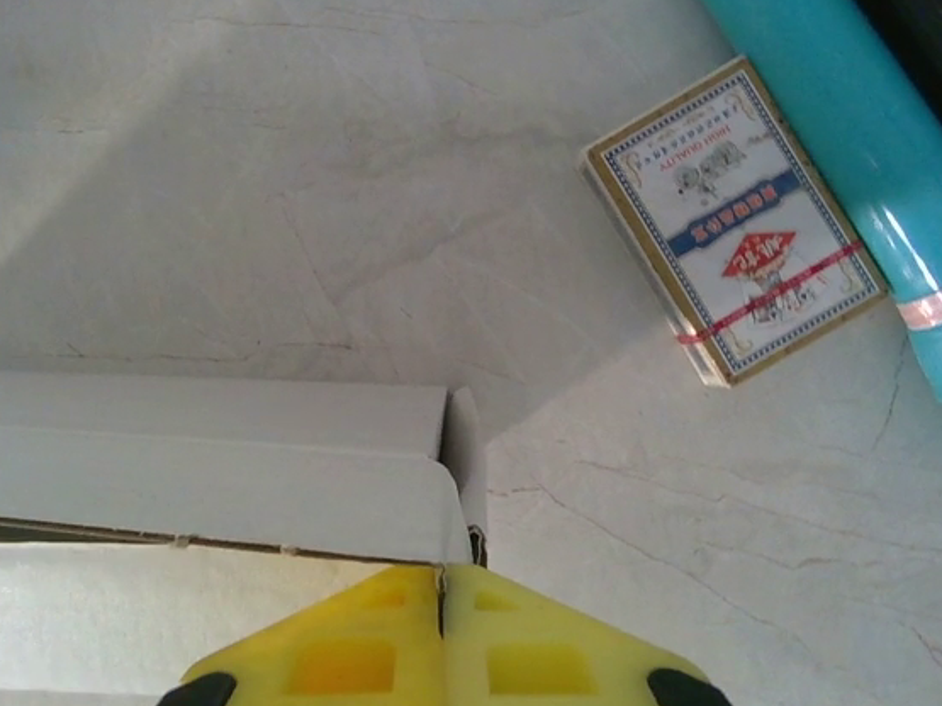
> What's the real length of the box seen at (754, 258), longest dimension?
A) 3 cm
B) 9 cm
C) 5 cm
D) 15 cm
B)
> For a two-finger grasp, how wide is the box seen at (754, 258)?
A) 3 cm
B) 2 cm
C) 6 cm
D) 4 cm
C)
